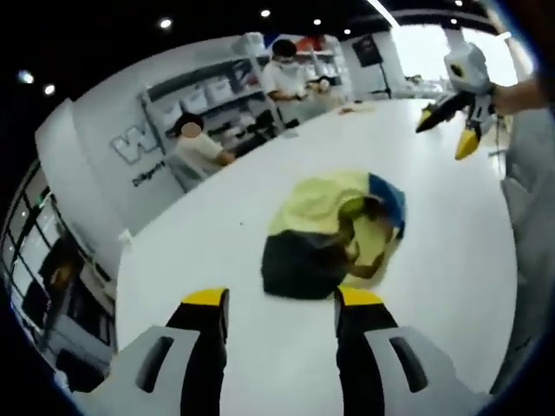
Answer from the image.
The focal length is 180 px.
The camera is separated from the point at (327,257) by 0.232 meters.
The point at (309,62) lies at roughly 2.750 meters from the camera.
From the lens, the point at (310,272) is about 0.235 meters away.
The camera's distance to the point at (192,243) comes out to 0.464 meters.
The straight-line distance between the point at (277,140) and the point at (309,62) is 2.966 meters.
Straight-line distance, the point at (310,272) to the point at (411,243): 0.174 meters.
